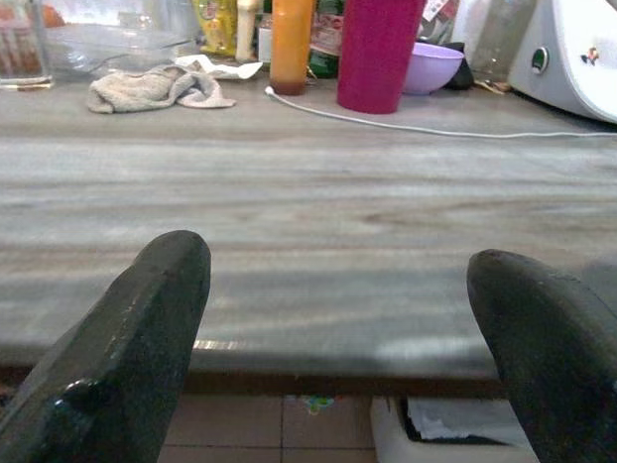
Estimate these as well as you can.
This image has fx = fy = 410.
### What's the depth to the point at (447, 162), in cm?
Somewhere near 37.6 centimeters.

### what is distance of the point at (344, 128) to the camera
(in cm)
I'd estimate 43.7 centimeters.

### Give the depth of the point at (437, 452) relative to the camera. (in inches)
I'd say 27.0 inches.

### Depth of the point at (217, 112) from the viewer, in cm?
It's about 44.2 centimeters away.

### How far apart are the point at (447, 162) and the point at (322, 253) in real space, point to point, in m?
About 0.200 meters, straight-line.

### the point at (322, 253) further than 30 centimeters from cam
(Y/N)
N

